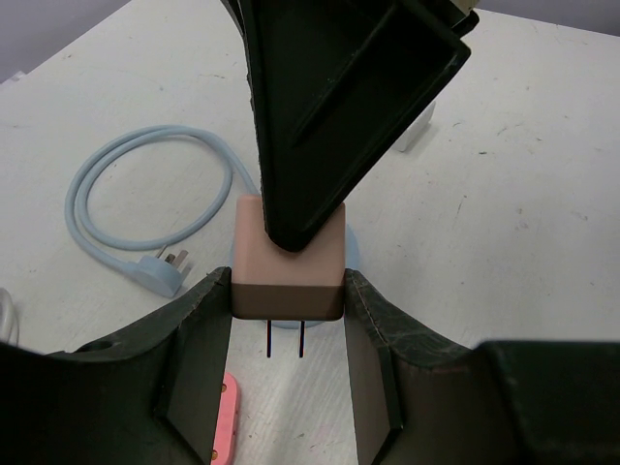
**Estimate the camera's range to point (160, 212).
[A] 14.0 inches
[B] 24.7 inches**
A

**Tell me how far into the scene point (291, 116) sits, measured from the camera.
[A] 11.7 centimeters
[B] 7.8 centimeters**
A

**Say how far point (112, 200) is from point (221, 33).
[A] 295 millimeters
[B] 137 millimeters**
A

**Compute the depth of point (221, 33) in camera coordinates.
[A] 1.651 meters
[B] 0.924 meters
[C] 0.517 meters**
C

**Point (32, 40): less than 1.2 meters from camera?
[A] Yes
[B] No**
A

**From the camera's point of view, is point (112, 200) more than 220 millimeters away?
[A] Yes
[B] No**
A

